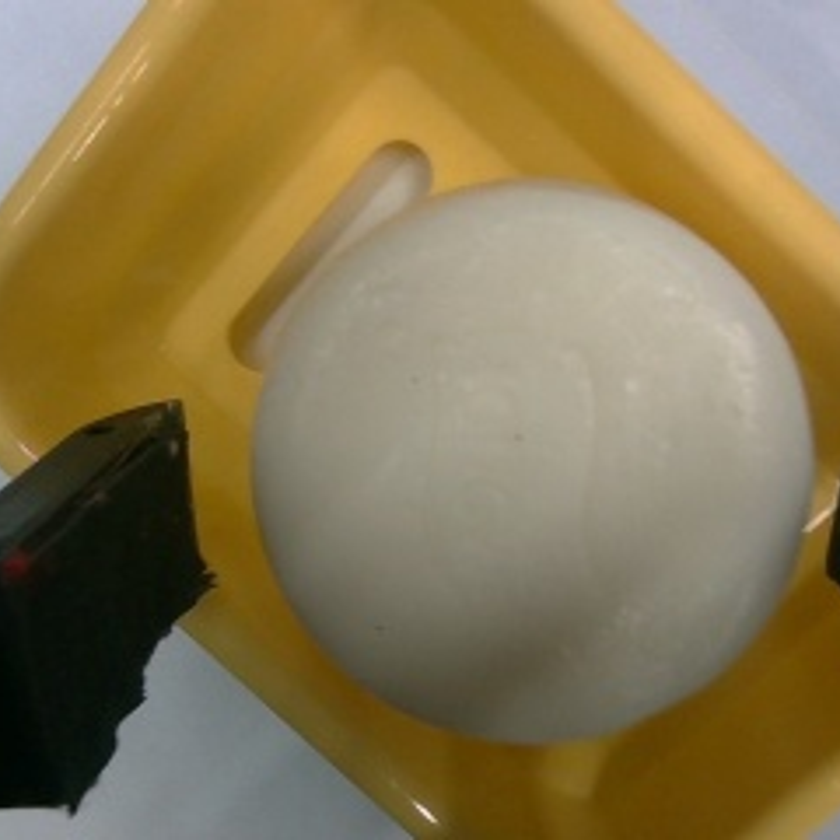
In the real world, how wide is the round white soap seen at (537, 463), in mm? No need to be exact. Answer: roughly 63 mm
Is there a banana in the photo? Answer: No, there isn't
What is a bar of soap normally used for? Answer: Washing hands or body
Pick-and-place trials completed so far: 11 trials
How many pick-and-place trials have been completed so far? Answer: So far, 11 trials have been completed.
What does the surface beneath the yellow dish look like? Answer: It is a plain, pale whitish surface.
